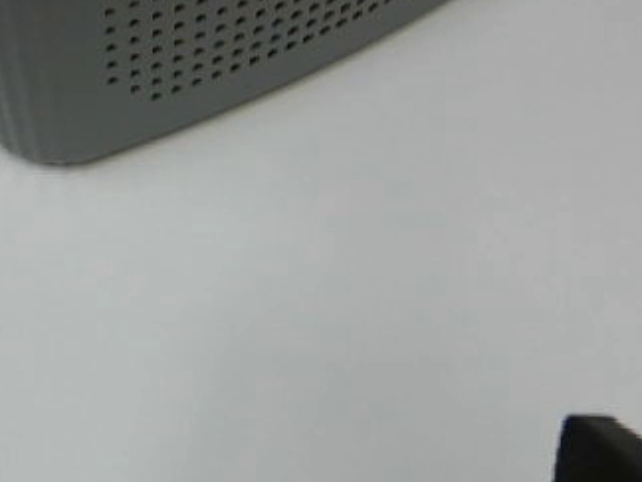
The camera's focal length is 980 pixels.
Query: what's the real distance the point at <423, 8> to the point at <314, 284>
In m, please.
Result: 0.183
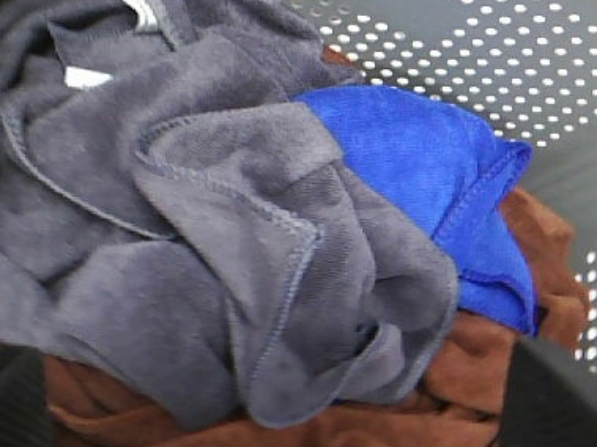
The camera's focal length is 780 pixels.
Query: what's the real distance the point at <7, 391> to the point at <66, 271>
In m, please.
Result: 0.191
